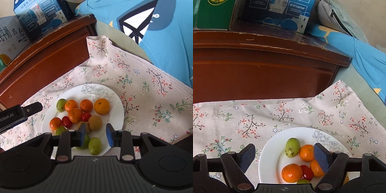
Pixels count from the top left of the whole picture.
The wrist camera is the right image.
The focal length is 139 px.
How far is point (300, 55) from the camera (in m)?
0.263
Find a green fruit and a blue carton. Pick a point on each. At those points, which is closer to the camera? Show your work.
Green fruit: pixel (292, 147), depth: about 23.4 cm
Blue carton: pixel (281, 3), depth: about 35.9 cm
Comparison: 23.4 < 35.9
Closer: green fruit
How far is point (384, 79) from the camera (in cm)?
25.0
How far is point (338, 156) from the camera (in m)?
0.097
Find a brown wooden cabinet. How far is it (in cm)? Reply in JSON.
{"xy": [248, 74], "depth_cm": 26.8}
